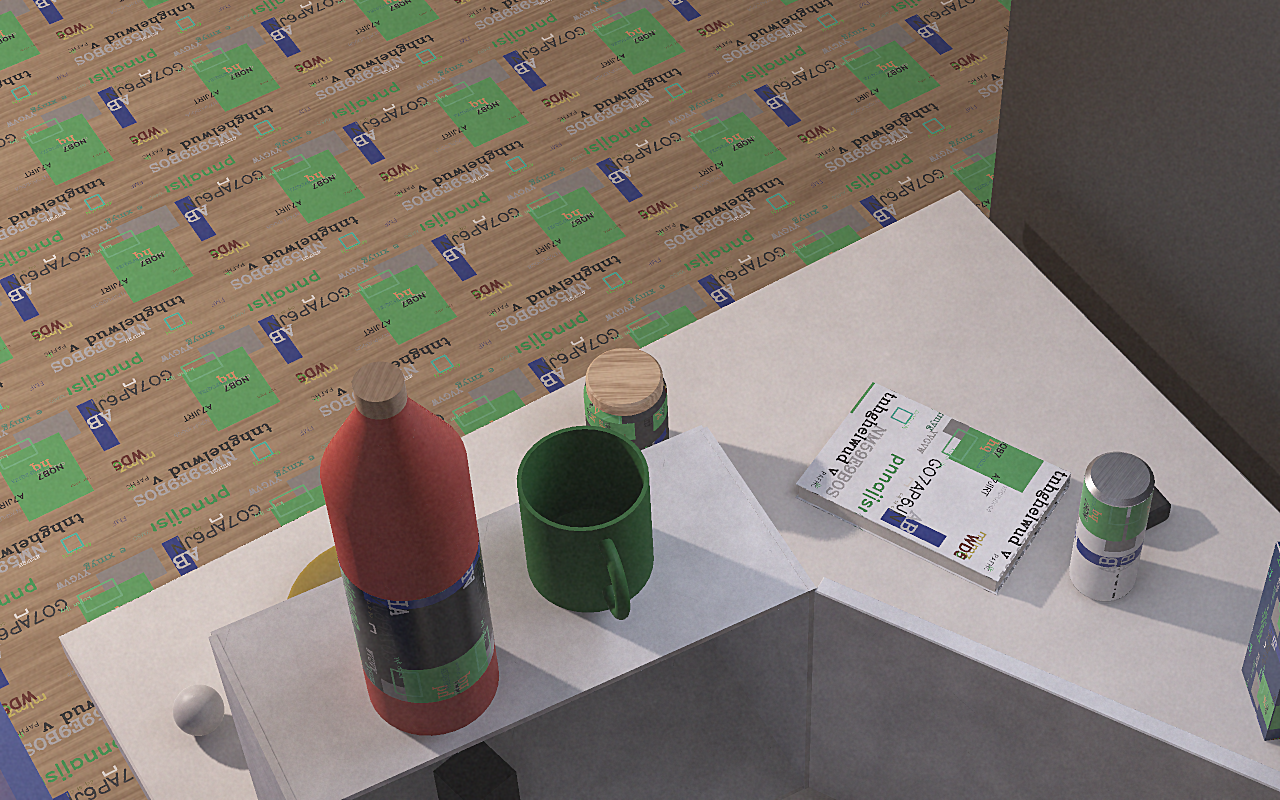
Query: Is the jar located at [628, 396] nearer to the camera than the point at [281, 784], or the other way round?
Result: The point at [281, 784]
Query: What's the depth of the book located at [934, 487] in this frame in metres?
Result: About 2.06 m
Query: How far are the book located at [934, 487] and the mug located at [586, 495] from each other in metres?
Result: About 0.43 m
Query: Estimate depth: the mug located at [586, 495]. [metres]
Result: About 1.74 m
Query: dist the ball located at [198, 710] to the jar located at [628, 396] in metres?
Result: About 0.42 m
